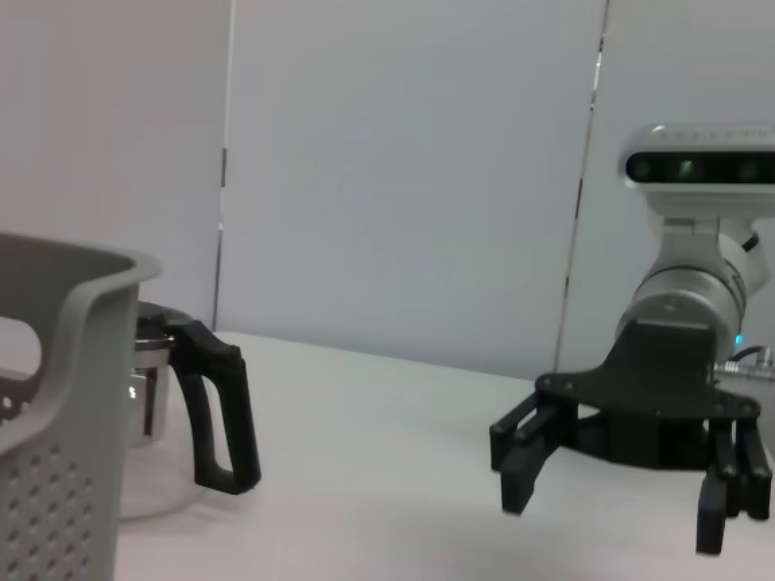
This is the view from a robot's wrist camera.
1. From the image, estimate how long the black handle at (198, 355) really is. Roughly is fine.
About 4 inches.
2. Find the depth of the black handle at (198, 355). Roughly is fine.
About 19 inches.
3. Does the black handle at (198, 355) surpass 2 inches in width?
Nope.
